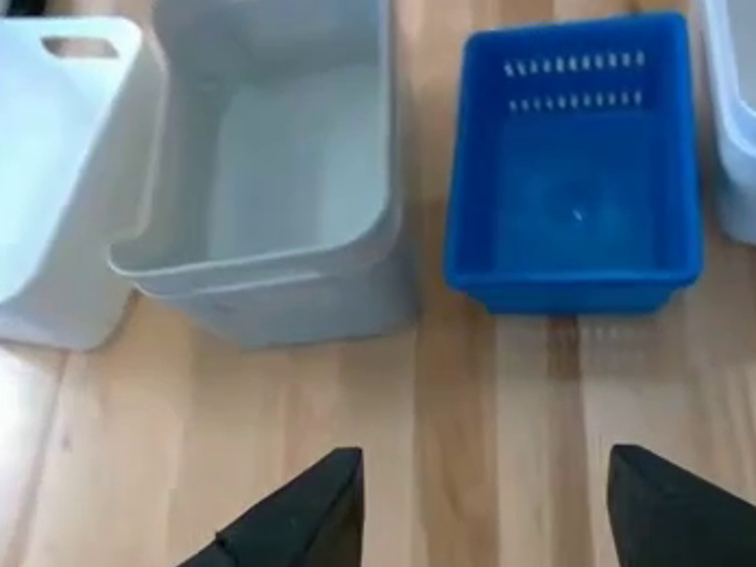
Tool tip moves 100 millimeters along its heading. Still short of the blue basket at (x=571, y=240) afterwards?
Yes
Looking at this frame, should the TCP go left to align with the blue basket at (x=571, y=240)?
No
